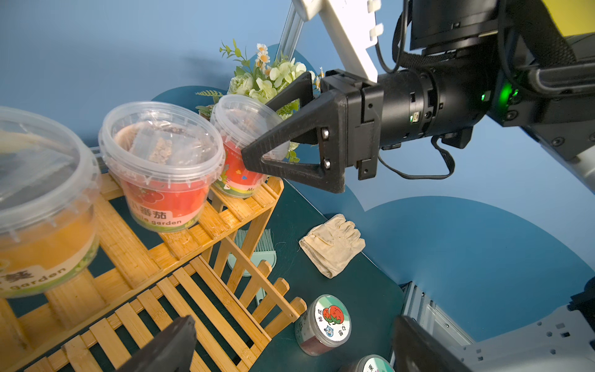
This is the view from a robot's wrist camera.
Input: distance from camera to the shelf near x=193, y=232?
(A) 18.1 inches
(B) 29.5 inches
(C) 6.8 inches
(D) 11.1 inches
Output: C
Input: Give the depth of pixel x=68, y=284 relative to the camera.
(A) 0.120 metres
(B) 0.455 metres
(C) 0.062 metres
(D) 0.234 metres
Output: A
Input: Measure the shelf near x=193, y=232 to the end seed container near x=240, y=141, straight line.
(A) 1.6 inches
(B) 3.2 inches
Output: B
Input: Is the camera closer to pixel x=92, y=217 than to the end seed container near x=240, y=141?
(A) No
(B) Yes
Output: B
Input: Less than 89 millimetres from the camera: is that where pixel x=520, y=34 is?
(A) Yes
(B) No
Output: B
